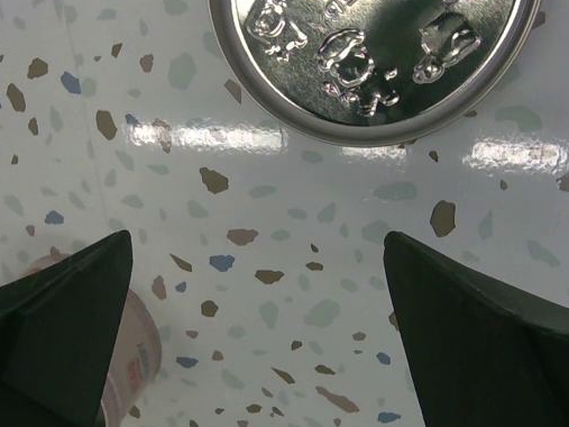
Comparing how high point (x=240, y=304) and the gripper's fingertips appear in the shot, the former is lower.
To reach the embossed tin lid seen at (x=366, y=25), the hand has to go right.
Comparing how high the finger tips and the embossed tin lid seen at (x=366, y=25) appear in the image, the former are lower.
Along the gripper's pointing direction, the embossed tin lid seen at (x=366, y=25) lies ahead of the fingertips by 10.2 cm.
